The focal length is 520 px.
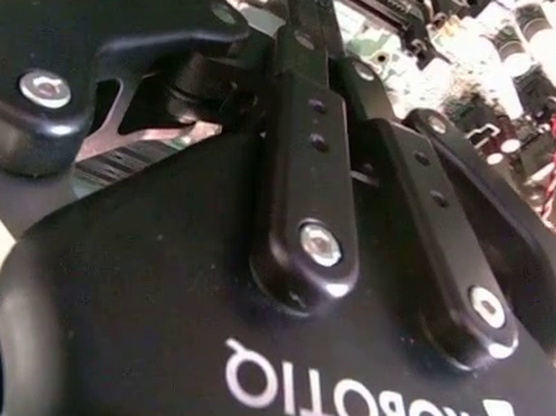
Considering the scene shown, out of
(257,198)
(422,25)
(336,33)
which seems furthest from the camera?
(422,25)

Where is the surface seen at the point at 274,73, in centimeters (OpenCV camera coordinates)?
(-0.1, -2.6, 9.8)

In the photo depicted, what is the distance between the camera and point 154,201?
6.6 centimetres

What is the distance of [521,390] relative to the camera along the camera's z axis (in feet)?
0.233

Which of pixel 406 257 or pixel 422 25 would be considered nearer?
pixel 406 257

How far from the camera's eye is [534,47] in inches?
6.21

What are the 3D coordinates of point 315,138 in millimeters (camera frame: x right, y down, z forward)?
(6, -11, 82)

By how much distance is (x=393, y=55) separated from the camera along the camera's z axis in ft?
0.555

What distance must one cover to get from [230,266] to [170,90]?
0.172ft

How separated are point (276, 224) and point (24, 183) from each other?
0.114 ft

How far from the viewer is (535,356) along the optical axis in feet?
0.253

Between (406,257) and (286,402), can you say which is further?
(406,257)

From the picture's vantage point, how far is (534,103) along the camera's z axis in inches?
6.55

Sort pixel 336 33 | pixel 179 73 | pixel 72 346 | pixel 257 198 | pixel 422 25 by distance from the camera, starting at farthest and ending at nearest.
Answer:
pixel 422 25 > pixel 336 33 > pixel 179 73 > pixel 257 198 > pixel 72 346

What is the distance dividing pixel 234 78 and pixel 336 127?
0.028 meters

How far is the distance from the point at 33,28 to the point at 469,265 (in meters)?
0.073

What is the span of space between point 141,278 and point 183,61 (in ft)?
0.183

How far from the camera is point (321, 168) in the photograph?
7.7 centimetres

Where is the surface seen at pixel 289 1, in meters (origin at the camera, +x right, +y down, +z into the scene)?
(0.003, -0.052, 0.129)

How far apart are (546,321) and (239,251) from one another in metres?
0.054

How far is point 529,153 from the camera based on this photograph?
0.191 metres

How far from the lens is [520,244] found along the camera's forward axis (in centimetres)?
9.7

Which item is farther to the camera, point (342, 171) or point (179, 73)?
point (179, 73)
